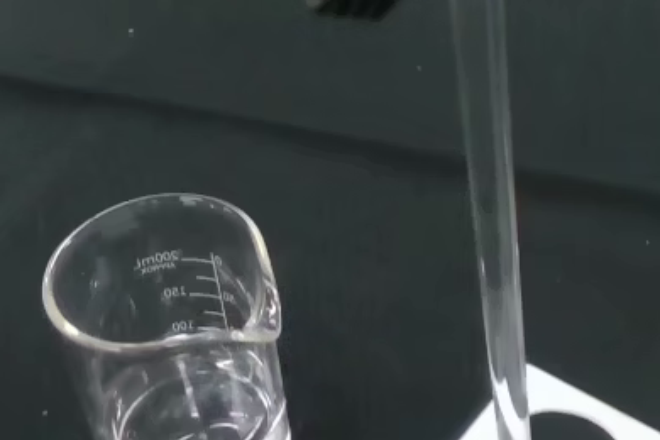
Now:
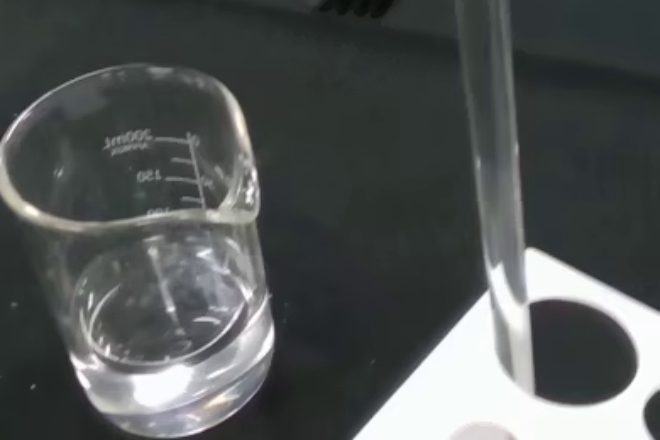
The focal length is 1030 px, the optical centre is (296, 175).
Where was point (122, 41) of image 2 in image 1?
[140, 156]
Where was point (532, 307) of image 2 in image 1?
[532, 418]
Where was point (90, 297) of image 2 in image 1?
[119, 405]
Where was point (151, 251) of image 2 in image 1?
[179, 365]
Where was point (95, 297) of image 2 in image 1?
[123, 404]
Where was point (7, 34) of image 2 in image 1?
[32, 150]
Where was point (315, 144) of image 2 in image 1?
[323, 254]
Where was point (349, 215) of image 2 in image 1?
[357, 322]
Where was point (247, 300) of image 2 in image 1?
[267, 408]
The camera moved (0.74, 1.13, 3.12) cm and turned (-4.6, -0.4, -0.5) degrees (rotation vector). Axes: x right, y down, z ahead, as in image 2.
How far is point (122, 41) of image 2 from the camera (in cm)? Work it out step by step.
Same point in image 1: (140, 156)
Lens distortion: small
With the camera's turn undone = (140, 156) rotated by (4.6, 0.4, 0.5) degrees = (147, 72)
Shift in y = 72 - 41 = 31 px
Pixels from centre = 72 - 175 = -103 px
Depth = (focal length × move down - pixels from centre × move ahead) / shift = (1030 × 1.13 - (-103) × 3.12) / 31 = (1163.9 - (-321.36)) / 31 = 1485.26 / 31 = 47.9 cm
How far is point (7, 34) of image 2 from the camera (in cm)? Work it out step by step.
Same point in image 1: (32, 150)
Lens distortion: small
With the camera's turn undone = (32, 150) rotated by (4.6, 0.4, 0.5) degrees = (39, 65)
Shift in x = 39 - 7 = 32 px
Pixels from centre = 39 - 296 = -257 px
Depth = (focal length × move right - pixels from centre × move ahead) / shift = (1030 × 0.74 - (-257) × 3.12) / 32 = (762.2 - (-801.84)) / 32 = 1564.04 / 32 = 48.9 cm
